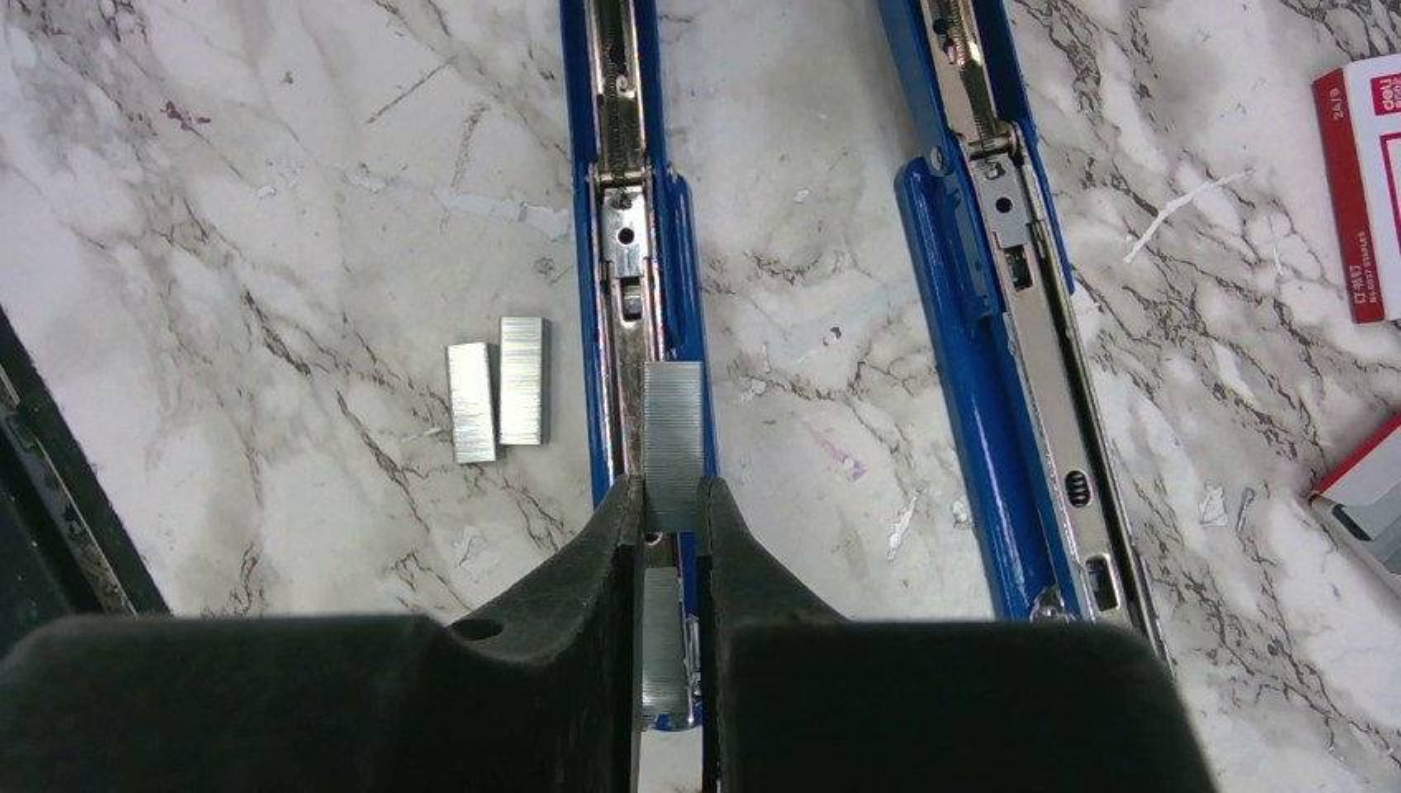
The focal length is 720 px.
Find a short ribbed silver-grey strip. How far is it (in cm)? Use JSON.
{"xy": [470, 356], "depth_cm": 19.8}
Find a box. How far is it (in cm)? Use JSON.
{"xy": [1358, 90], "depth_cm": 18.6}
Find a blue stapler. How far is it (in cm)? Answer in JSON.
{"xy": [995, 280], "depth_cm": 17.1}
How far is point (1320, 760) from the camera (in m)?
0.196
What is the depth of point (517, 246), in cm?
20.4
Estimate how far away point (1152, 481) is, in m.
0.198
